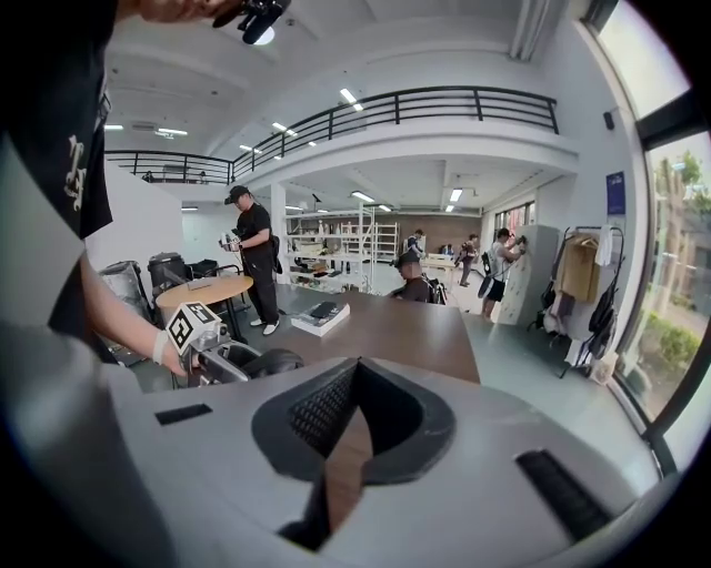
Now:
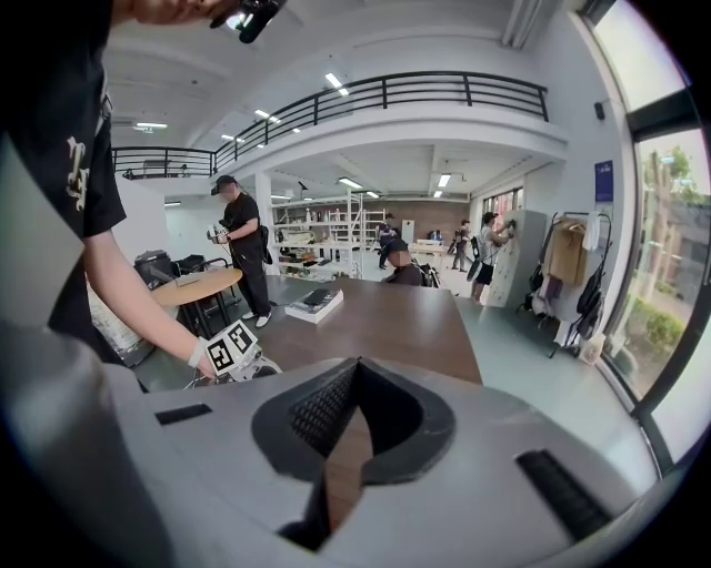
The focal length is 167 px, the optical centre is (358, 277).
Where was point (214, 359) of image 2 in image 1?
moved
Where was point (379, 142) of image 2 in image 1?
[391, 157]
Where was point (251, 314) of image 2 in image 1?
[259, 321]
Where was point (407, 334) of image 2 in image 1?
[411, 352]
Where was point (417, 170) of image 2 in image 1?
[429, 184]
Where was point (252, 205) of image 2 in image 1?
[264, 216]
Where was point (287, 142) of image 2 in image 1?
[302, 155]
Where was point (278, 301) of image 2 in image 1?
[287, 310]
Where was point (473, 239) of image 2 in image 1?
[484, 254]
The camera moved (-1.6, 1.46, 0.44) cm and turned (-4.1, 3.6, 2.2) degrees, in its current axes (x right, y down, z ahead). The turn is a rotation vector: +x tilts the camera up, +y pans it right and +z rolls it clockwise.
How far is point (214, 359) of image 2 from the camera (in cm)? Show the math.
Match in image 1: it moved, so can't triangulate
Estimated depth ≈ 23.7 cm
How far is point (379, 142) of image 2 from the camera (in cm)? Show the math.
Match in image 1: (391, 157)
Lens distortion: too large to triangulate
Estimated depth ≈ 204.3 cm
